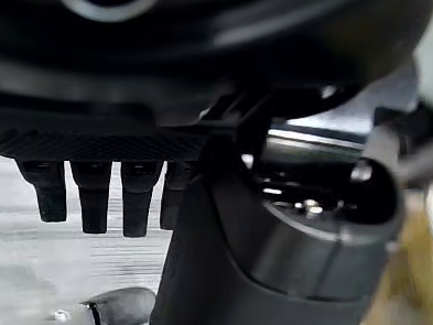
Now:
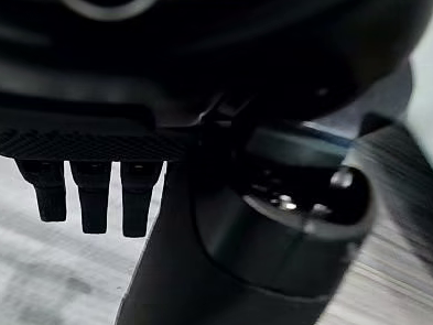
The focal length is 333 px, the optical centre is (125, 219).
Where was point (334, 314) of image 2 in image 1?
hidden
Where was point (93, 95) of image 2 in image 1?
on the gripper
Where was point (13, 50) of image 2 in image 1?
on the gripper
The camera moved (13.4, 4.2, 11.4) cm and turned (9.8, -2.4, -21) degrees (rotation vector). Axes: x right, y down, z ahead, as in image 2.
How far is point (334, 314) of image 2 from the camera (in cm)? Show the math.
Same point in image 1: hidden, so can't triangulate
Depth ≈ 64.1 cm
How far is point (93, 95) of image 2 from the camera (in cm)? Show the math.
Same point in image 1: it moves with the camera, so can't triangulate
Depth ≈ 5.4 cm
